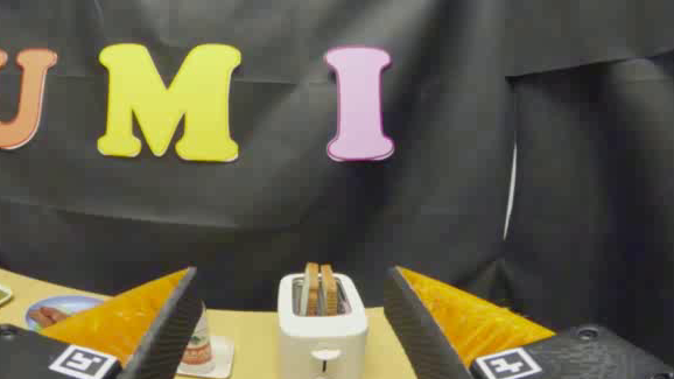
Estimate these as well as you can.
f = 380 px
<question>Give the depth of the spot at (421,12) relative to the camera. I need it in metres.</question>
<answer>0.775 m</answer>
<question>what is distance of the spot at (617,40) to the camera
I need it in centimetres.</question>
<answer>49.2 cm</answer>
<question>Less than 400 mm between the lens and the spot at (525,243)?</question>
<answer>no</answer>
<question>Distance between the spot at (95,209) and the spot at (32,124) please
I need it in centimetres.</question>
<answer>28.9 cm</answer>
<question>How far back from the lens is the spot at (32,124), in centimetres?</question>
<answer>67.3 cm</answer>
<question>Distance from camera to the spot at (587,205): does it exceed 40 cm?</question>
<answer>yes</answer>
